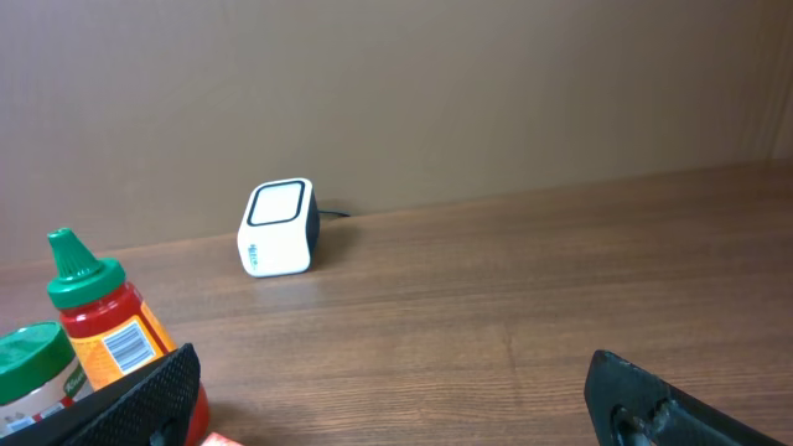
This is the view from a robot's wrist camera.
Operator: How far does the bottle at pixel [119, 338] sit to either side of the jaws, in mm? Roughly is fine.
Robot: 175 mm left
Operator: Determine the axial distance between the fingertips and the bottle at pixel [119, 338]. In mm, please. Roughly is fine.
Robot: 127 mm
Operator: offset fingertips→the jar at pixel [42, 376], gripper frame, all three axes
In mm, please. Roughly is fine.
Robot: 255 mm left; 151 mm down; 143 mm forward
